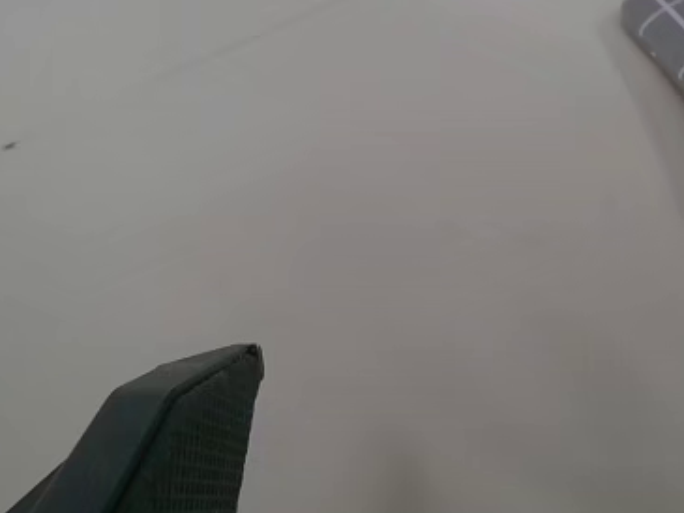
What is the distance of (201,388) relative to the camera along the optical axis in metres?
0.08

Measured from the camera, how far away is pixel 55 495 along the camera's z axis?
65mm

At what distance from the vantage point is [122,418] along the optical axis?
0.07 m

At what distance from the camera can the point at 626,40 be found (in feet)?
0.83

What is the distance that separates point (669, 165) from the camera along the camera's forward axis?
20.5 centimetres

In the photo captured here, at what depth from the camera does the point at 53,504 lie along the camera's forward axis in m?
0.06

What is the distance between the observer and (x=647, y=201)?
0.648 ft

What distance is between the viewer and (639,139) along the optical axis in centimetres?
21.7

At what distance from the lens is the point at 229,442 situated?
0.298 ft
